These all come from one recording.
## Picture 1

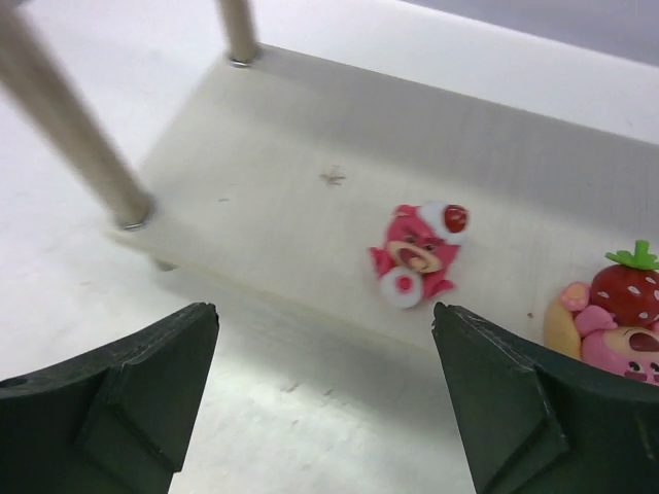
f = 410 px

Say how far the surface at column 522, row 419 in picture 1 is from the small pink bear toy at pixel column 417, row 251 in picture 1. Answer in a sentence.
As the crow flies, the surface at column 522, row 419 in picture 1 to the small pink bear toy at pixel column 417, row 251 in picture 1 is 11.5 centimetres.
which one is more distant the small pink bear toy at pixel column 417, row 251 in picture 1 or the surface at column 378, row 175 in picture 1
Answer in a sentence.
When the small pink bear toy at pixel column 417, row 251 in picture 1 and the surface at column 378, row 175 in picture 1 are compared by camera distance, the farther is the surface at column 378, row 175 in picture 1.
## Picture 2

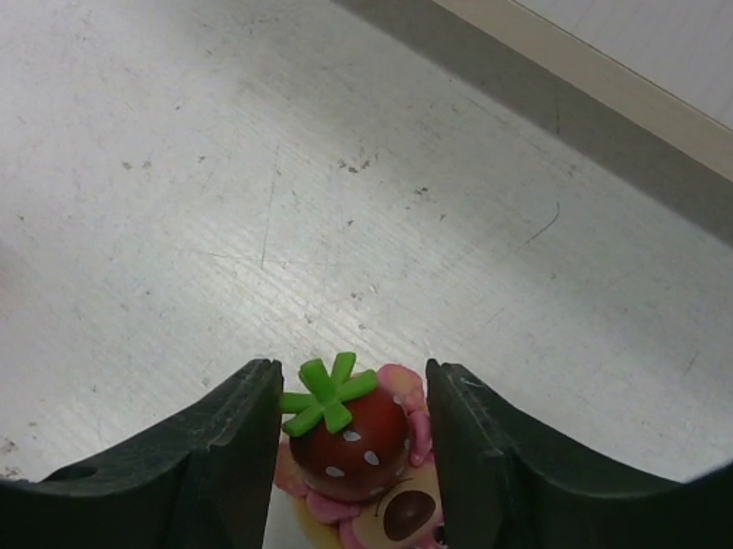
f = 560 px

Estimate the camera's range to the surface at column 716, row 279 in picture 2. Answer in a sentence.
From the lens, the surface at column 716, row 279 in picture 2 is about 20.1 centimetres away.
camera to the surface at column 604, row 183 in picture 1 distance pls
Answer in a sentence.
The surface at column 604, row 183 in picture 1 appears at a camera distance of 26.7 centimetres.
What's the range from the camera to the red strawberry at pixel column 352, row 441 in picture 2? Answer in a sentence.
The camera sees the red strawberry at pixel column 352, row 441 in picture 2 at a depth of 13.0 centimetres.
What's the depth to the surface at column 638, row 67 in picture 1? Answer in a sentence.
The camera depth at the surface at column 638, row 67 in picture 1 is 41.1 centimetres.
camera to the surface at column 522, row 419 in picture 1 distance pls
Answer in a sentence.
Measured from the camera, the surface at column 522, row 419 in picture 1 is 8.4 centimetres away.
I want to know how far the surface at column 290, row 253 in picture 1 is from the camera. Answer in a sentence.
In camera coordinates, the surface at column 290, row 253 in picture 1 has a depth of 24.4 centimetres.
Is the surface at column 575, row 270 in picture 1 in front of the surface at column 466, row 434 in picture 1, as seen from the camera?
No
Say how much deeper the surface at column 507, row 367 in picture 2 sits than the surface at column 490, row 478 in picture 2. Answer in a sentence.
The surface at column 507, row 367 in picture 2 sits deeper in the scene than the surface at column 490, row 478 in picture 2, by 10.2 centimetres.
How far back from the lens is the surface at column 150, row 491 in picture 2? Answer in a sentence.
In camera coordinates, the surface at column 150, row 491 in picture 2 has a depth of 6.0 centimetres.
